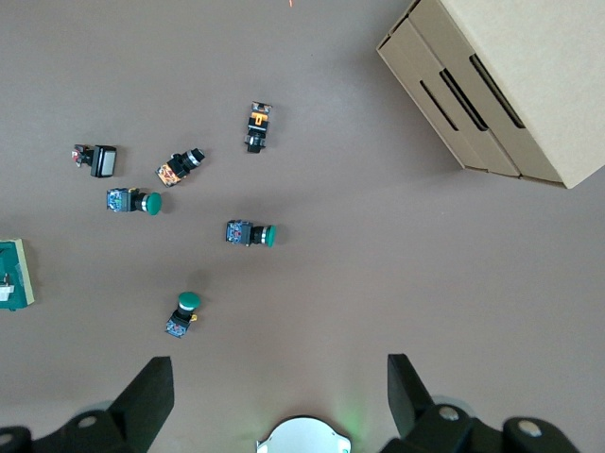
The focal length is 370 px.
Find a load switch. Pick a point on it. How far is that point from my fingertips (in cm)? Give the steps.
Where the fingertips would meet: at (280, 360), depth ≈ 16.4 cm
Load switch: at (13, 274), depth ≈ 61.9 cm
Forward = object depth − fingertip depth = 61.9 − 16.4 = 45.5 cm
Right of the fingertips ≈ -48.6 cm
Down from the fingertips ≈ 1.9 cm
Distance = √(forward² + right² + down²) = √(45.5² + (-48.6)² + 1.9²) = 66.6 cm
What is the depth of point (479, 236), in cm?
63.7
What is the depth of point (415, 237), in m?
0.638
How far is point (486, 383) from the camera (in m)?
0.710
